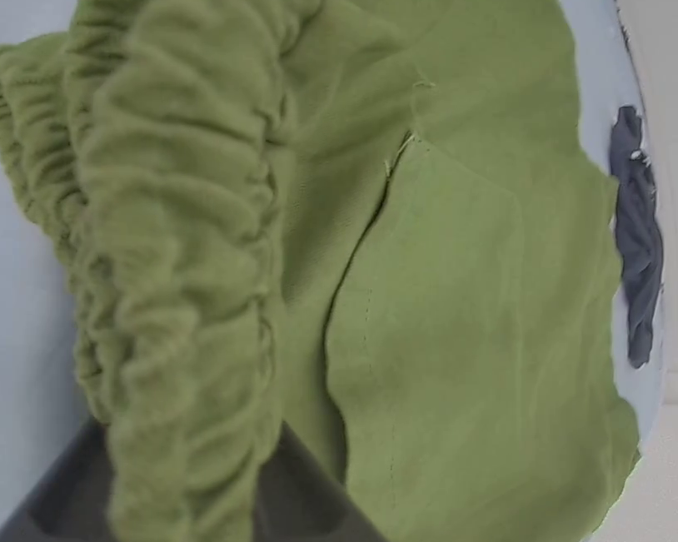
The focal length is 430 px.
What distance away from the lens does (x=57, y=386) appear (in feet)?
0.237

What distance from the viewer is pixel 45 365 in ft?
0.230

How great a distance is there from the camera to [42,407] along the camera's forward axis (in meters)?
0.070

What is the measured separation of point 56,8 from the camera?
65mm

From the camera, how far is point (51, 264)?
0.229 feet

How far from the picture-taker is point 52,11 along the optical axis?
0.064 meters
